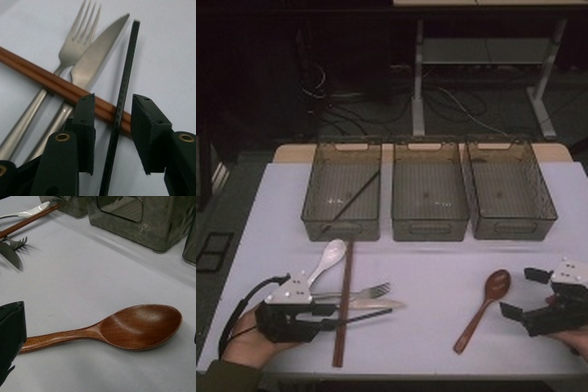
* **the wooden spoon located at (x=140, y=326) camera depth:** 6 inches
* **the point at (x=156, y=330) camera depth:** 6 inches
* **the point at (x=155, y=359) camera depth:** 6 inches
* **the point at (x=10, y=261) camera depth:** 10 inches
